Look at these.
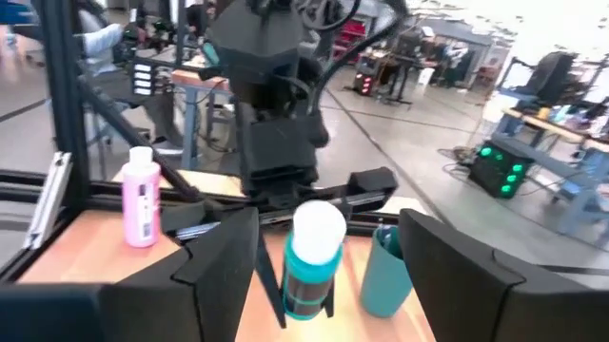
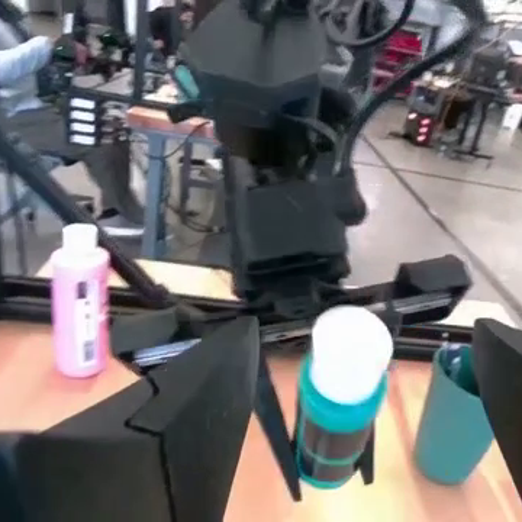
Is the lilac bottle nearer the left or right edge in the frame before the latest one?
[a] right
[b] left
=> [b] left
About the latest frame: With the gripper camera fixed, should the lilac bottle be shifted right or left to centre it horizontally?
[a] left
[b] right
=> [b] right
